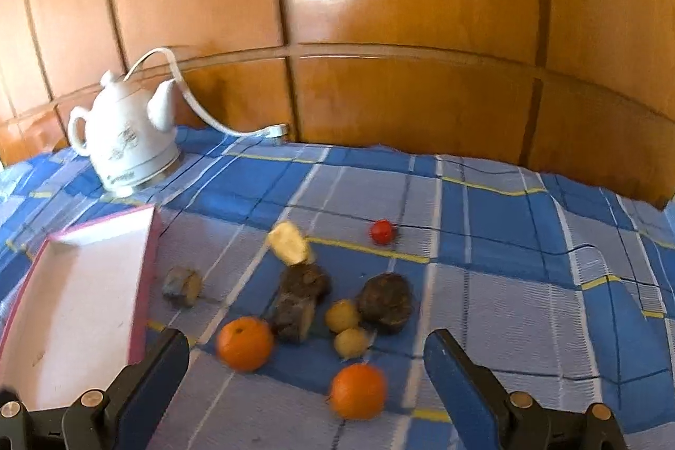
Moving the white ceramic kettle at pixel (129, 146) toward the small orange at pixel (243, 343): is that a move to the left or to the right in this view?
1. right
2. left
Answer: 1.
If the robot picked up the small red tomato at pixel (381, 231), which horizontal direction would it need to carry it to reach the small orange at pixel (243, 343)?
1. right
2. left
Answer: 2.
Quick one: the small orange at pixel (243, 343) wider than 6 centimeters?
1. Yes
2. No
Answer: 2.
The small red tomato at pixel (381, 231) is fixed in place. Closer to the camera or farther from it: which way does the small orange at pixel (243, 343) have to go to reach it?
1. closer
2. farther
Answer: 2.
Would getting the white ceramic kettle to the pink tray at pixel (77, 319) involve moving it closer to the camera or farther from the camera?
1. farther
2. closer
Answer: 2.
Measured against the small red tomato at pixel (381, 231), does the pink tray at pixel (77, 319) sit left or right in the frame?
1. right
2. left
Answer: 2.
